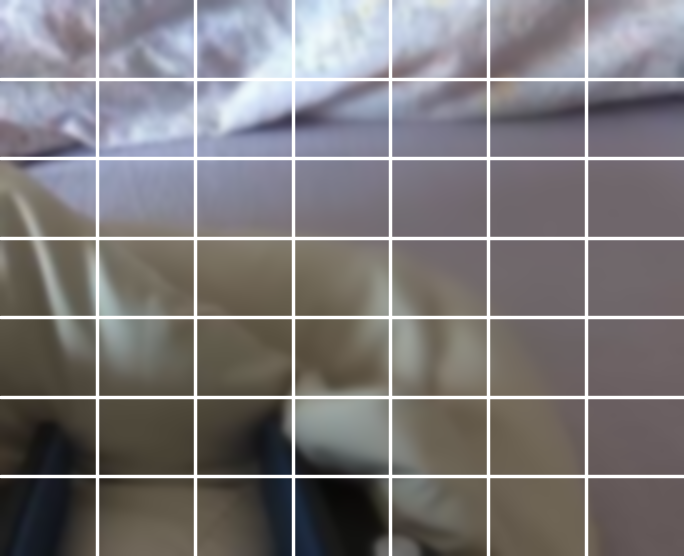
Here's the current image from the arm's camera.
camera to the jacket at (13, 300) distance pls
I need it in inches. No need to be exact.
approximately 4 inches
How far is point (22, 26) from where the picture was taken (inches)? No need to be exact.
approximately 10 inches
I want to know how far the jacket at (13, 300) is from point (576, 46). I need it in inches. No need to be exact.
approximately 11 inches
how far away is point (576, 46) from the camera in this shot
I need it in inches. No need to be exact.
approximately 11 inches
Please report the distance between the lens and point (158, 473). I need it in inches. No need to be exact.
approximately 4 inches
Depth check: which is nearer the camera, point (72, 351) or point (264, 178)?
point (72, 351)
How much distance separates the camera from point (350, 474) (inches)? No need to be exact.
approximately 4 inches
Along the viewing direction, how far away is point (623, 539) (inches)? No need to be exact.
approximately 5 inches
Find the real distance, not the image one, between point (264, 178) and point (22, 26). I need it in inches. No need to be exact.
approximately 6 inches
